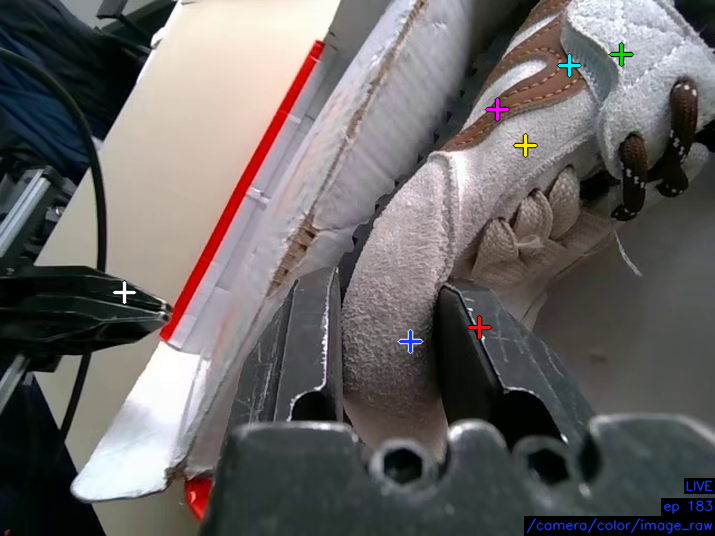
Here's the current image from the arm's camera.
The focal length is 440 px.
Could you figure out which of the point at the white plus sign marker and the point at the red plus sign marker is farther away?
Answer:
The point at the white plus sign marker
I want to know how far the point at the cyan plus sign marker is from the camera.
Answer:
Around 9.2 centimeters
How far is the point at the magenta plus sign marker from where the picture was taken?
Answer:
Around 9.5 centimeters
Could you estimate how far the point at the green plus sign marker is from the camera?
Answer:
Around 8.6 centimeters
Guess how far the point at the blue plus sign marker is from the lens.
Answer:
Around 8.6 centimeters
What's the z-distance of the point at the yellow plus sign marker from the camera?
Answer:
Around 9.2 centimeters
